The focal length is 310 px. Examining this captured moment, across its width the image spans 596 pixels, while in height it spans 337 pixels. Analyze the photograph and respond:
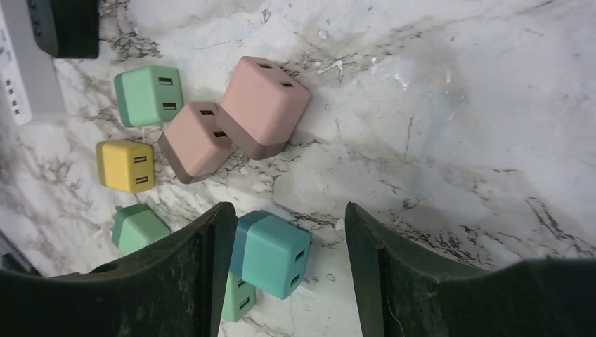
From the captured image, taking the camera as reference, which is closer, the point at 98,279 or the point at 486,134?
the point at 98,279

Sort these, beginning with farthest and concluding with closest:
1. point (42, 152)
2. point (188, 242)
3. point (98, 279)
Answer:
point (42, 152) → point (188, 242) → point (98, 279)

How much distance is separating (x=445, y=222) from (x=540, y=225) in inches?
1.51

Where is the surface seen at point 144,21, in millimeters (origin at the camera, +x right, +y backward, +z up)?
(-124, -241, 119)

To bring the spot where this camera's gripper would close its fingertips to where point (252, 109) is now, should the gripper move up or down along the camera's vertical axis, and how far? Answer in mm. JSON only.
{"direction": "up", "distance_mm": 52}

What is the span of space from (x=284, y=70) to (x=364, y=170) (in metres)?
0.077

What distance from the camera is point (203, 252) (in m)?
0.100

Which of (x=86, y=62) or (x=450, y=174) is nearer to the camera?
(x=450, y=174)

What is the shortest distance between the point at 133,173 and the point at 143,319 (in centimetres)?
21.8

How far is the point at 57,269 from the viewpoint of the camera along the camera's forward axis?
1.430ft

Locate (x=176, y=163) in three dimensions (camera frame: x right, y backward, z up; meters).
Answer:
(-0.085, -0.210, 0.004)

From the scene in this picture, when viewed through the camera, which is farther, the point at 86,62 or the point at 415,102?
the point at 86,62

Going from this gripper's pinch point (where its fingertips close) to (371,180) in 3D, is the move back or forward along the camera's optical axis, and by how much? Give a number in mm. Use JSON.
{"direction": "forward", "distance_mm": 19}

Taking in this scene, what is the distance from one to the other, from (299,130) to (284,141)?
0.011 metres

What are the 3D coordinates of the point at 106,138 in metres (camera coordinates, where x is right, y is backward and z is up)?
(-0.193, -0.302, 0.032)

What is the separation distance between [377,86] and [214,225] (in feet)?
0.348

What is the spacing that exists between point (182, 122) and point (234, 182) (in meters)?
0.055

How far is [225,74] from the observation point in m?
0.208

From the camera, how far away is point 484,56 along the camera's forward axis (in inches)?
5.18

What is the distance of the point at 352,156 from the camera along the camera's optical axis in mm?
172

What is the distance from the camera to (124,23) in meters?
0.254

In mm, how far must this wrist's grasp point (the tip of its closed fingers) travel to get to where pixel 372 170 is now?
52

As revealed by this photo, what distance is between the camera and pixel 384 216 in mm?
169

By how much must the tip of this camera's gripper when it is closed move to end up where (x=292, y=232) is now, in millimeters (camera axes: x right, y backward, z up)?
(0, -40, -20)

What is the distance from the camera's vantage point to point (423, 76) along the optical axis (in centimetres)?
14.6

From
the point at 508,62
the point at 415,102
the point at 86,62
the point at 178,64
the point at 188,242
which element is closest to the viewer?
the point at 188,242

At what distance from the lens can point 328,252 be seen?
0.192 meters
